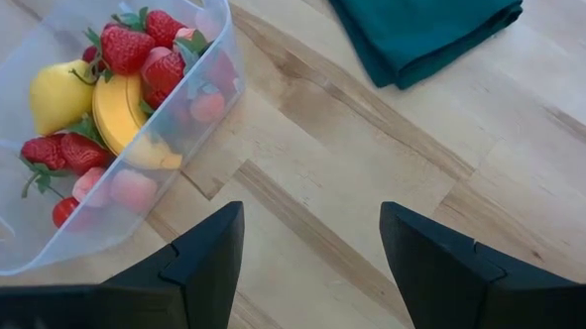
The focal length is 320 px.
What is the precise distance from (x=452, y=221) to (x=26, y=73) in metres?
0.376

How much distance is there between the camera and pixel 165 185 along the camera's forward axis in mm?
247

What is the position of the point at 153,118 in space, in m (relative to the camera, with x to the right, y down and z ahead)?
(-0.075, -0.025, 0.172)

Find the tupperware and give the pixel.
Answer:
(34, 251)

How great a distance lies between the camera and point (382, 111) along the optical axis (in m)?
0.249

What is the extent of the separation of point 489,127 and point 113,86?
0.278 meters

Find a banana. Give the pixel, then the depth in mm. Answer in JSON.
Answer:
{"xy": [121, 109], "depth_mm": 230}

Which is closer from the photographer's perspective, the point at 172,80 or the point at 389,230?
the point at 389,230

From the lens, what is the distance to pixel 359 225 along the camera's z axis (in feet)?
0.762

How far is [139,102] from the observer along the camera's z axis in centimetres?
23.7

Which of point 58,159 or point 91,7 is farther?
point 91,7

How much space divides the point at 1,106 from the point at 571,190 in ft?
1.503

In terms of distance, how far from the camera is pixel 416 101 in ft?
0.813

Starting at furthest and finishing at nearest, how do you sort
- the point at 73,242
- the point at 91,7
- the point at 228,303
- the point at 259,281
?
1. the point at 91,7
2. the point at 259,281
3. the point at 73,242
4. the point at 228,303

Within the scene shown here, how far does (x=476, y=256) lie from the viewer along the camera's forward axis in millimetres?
69

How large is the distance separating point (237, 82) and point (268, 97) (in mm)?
29

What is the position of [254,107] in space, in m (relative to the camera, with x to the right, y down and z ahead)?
(-0.031, -0.046, 0.259)

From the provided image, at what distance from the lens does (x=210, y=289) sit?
0.233 ft

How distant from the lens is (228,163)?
25.1cm
